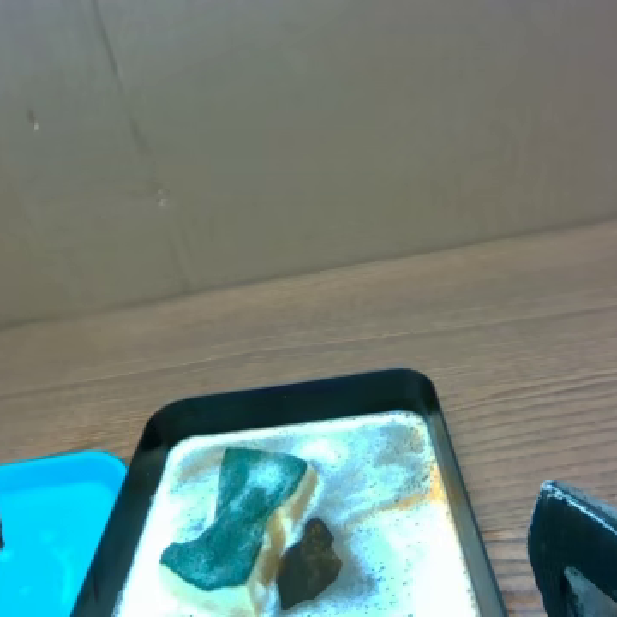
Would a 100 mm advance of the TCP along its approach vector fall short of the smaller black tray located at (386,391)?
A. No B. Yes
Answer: B
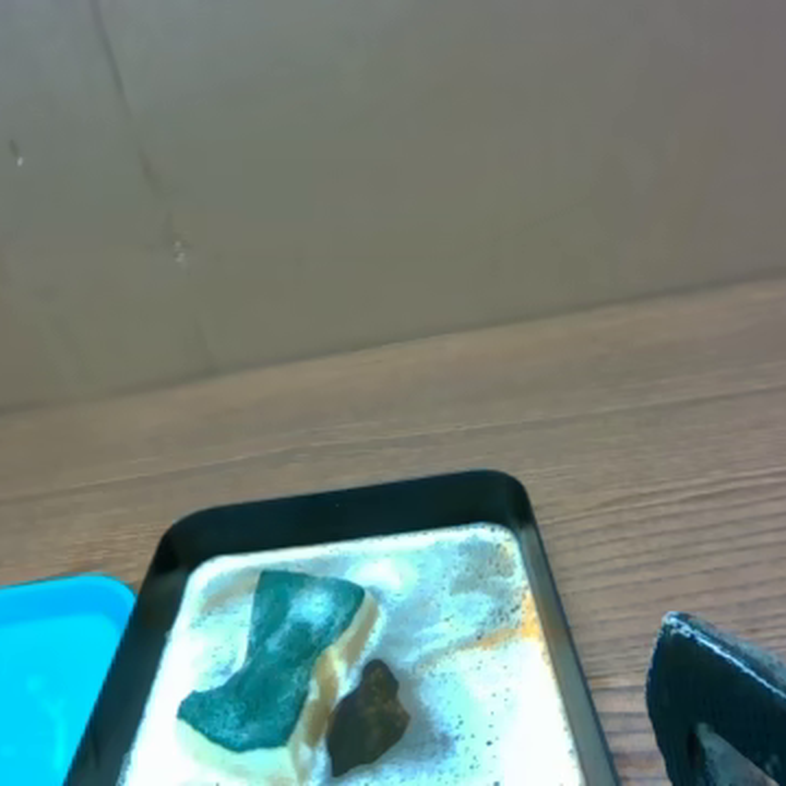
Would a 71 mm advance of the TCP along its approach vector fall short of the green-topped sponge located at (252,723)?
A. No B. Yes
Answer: B
